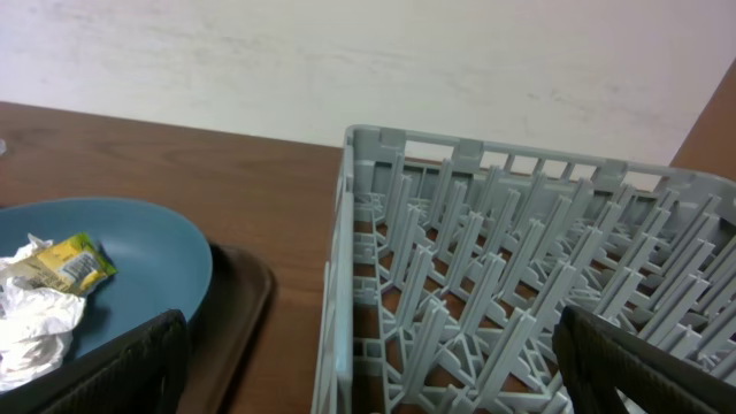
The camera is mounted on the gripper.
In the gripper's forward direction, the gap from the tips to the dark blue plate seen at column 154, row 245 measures 8.0 inches.
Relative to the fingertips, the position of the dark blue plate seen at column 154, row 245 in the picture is higher.
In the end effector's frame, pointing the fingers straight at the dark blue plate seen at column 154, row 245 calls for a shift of 7.1 inches to the left and 3.6 inches down.
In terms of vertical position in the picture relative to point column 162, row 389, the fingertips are further up.
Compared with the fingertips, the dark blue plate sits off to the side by 7.1 inches to the left.
